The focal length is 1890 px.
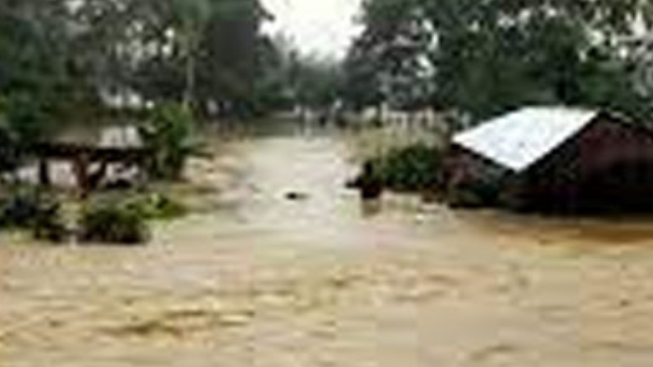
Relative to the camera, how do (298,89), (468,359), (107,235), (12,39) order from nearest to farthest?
(468,359)
(107,235)
(12,39)
(298,89)

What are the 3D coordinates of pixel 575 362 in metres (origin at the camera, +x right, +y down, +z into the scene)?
(2.18, 1.57, 16.69)

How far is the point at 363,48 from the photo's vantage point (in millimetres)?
76530

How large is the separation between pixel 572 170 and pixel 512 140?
7.76ft

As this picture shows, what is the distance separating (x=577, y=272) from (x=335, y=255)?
10.6 feet

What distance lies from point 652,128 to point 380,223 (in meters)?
4.88

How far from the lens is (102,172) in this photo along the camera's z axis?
35716 millimetres

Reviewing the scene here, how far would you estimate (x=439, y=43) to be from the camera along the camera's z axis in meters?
63.4

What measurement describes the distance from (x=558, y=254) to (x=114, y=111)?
35047mm

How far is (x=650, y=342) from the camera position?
1800 cm

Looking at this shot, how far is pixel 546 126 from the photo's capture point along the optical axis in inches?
1304

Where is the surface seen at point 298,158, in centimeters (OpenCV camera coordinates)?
(-74, -65, 4965)

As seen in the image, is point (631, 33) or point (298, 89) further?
point (298, 89)

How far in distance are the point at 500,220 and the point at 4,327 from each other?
14.4 meters

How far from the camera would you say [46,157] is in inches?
1365

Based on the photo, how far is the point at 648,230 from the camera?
29495 mm

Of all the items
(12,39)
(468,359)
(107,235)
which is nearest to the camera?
(468,359)

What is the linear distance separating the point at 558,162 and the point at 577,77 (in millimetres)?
9591

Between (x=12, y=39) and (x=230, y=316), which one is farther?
(x=12, y=39)

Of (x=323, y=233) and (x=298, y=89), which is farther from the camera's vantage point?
(x=298, y=89)

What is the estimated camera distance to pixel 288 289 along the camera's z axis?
21.3m

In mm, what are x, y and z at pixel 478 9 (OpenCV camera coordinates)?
(4242, -4866, 53525)

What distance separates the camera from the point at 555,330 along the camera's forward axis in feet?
61.2
